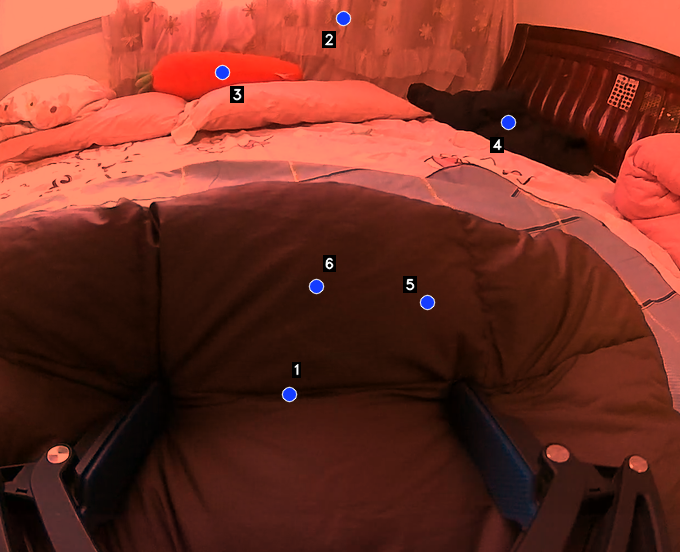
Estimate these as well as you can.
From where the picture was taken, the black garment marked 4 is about 739 millimetres away.
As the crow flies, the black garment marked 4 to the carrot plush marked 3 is 831 millimetres.
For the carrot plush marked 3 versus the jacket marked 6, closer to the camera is the jacket.
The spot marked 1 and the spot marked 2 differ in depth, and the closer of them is the spot marked 1.
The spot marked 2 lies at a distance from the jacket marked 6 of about 1272 millimetres.
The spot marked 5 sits 112 millimetres from the camera.
